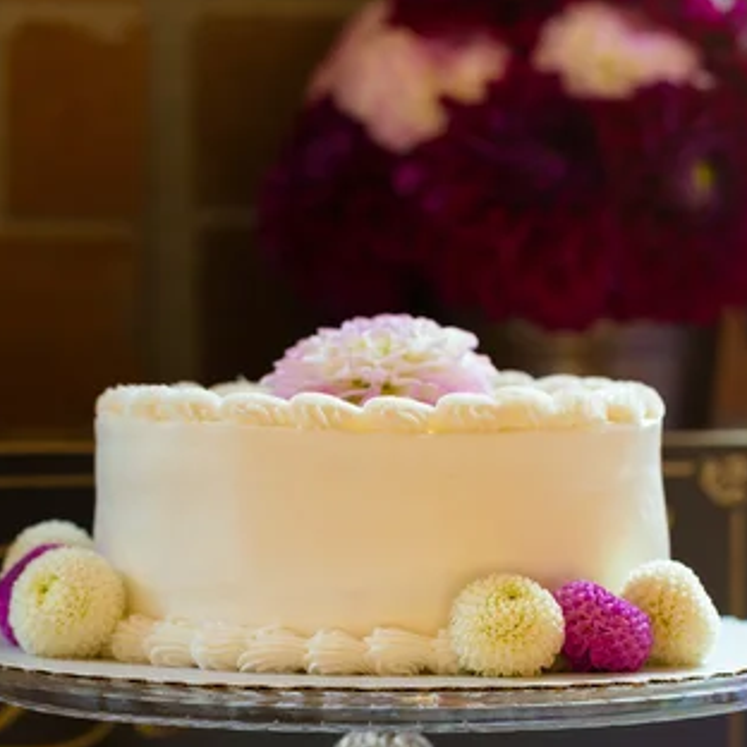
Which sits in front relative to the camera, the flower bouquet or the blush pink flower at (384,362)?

blush pink flower

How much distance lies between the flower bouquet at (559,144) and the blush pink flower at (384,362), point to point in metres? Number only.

0.26

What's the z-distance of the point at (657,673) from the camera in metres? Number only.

1.24

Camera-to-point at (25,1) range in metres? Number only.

1.65

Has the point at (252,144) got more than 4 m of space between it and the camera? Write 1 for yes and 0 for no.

0

